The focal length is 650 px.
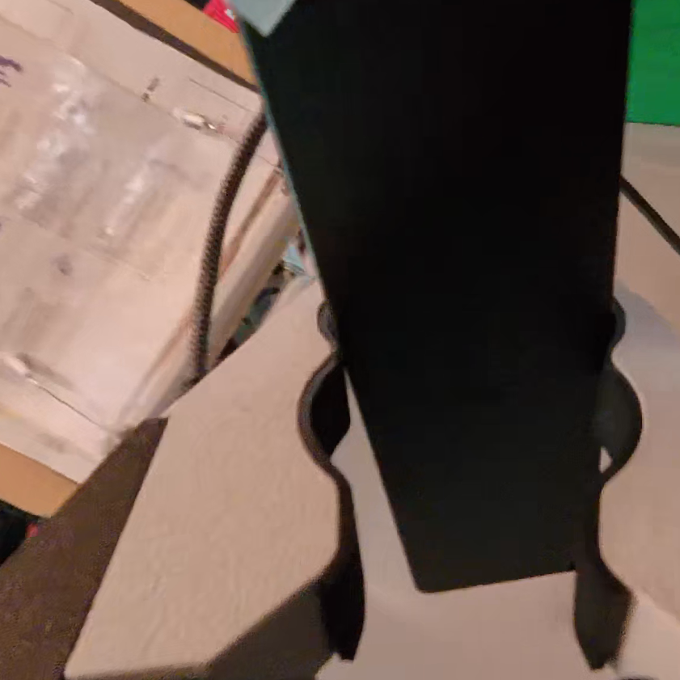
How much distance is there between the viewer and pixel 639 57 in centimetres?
27.2

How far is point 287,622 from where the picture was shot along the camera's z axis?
0.069m

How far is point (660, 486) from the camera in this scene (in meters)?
0.075

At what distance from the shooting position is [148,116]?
1.568 feet

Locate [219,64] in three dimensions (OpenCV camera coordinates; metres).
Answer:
(-0.075, -0.192, 0.479)

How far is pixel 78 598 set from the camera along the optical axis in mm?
75

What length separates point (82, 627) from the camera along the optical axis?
0.072 m

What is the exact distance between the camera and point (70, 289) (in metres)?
0.471

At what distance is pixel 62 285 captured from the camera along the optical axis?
0.471 metres

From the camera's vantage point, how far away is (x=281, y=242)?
1.539 ft
